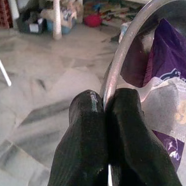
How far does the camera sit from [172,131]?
0.113 meters

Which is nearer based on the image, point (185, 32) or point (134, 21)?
point (134, 21)

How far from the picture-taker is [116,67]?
0.301ft

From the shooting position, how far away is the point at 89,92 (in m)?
0.088

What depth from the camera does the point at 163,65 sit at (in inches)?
4.72

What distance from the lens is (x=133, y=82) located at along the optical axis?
0.125m

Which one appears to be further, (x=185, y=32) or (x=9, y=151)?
(x=9, y=151)

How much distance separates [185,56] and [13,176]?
88.6cm

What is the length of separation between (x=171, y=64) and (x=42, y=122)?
0.980m

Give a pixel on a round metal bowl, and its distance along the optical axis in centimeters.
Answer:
(168,48), 12.2 centimeters

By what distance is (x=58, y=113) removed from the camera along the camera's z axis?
42.85 inches

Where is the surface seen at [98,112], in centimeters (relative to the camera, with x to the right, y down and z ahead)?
(0.2, 0.7, 7.7)

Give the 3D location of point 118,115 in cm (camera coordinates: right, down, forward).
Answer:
(0.9, 0.8, 7.5)

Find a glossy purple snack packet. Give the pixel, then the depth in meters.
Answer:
(172, 63), 0.121 meters

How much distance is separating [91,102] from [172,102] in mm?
57

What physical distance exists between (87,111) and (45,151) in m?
0.909

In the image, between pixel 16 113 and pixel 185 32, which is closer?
pixel 185 32

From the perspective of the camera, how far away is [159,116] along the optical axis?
0.377 feet

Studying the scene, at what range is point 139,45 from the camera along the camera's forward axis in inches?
5.14
